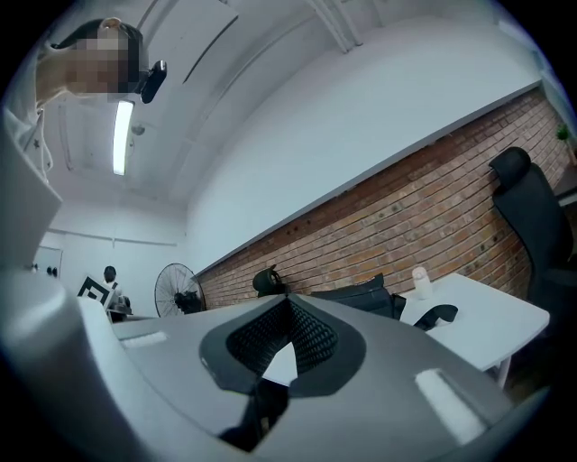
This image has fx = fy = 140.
**Question:** I need to know which of the spot at pixel x=188, y=183 and the spot at pixel x=340, y=194 is farther from the camera.
**Answer:** spot at pixel x=188, y=183

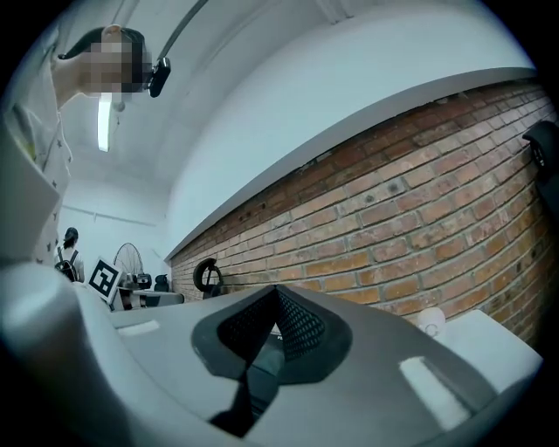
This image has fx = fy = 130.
**Question:** I need to know which of the spot at pixel x=332, y=159 and the spot at pixel x=162, y=216 is farther from the camera.
**Answer:** spot at pixel x=162, y=216

